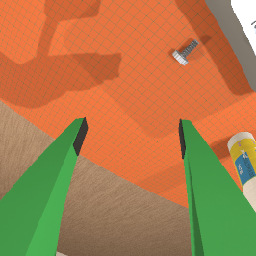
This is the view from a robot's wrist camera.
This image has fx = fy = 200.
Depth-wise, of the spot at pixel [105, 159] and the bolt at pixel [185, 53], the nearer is the bolt at pixel [185, 53].
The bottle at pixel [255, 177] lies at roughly 20 cm from the camera.
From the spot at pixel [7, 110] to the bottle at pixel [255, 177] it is 132 cm.
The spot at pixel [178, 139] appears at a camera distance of 28 cm.
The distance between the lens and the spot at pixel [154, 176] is 34 cm.
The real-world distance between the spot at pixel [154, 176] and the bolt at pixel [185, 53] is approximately 23 cm.
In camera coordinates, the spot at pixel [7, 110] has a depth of 111 cm.
